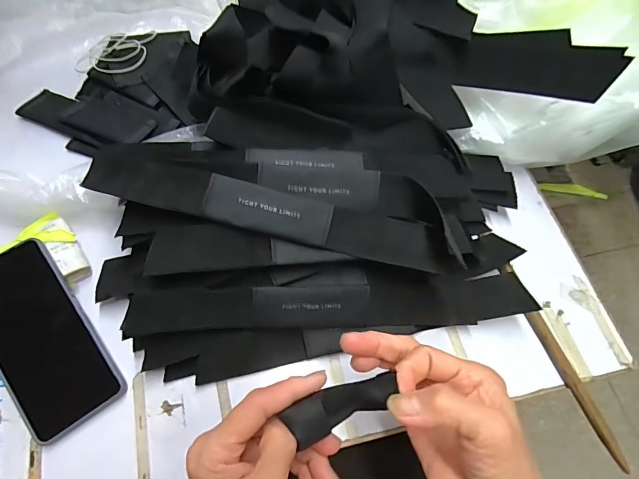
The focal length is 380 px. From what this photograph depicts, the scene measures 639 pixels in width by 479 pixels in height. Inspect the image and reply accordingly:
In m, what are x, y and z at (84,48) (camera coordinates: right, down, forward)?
(-0.311, -0.252, 0.468)

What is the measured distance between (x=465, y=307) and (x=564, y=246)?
141mm

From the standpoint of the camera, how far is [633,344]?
1.153 meters

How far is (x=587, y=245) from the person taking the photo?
1.277 meters

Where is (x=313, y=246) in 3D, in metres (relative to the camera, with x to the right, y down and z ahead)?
(-0.007, 0.006, 0.320)

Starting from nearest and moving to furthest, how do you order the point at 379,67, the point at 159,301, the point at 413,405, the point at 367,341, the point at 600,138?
the point at 413,405 → the point at 367,341 → the point at 159,301 → the point at 379,67 → the point at 600,138

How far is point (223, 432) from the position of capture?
20.8cm

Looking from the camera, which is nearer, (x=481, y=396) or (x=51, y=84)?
(x=481, y=396)

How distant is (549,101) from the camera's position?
15.35 inches

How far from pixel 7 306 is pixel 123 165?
0.160m

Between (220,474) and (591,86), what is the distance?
16.08 inches

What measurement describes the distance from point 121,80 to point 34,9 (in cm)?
10.2

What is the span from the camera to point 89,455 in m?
0.298

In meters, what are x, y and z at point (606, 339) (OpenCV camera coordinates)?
(0.274, 0.096, 0.394)

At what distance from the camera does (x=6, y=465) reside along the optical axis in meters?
0.282

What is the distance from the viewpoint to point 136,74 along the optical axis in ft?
1.440

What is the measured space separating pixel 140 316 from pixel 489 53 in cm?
39.4

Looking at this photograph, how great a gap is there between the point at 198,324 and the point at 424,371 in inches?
7.32

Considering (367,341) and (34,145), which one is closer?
(367,341)

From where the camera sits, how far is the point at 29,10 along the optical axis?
343mm

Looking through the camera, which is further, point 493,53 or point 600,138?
point 600,138

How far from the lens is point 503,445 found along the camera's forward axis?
20.6 centimetres

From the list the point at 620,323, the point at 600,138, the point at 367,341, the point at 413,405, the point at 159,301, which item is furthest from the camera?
the point at 620,323
